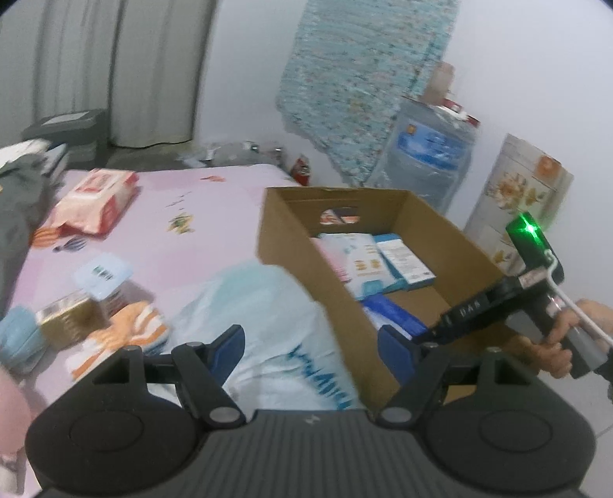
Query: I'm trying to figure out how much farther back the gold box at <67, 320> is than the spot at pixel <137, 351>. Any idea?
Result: 143 mm
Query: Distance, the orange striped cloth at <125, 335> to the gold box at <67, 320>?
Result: 83 mm
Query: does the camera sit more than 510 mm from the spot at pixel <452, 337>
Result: No
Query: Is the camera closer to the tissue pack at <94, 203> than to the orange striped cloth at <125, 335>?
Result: No
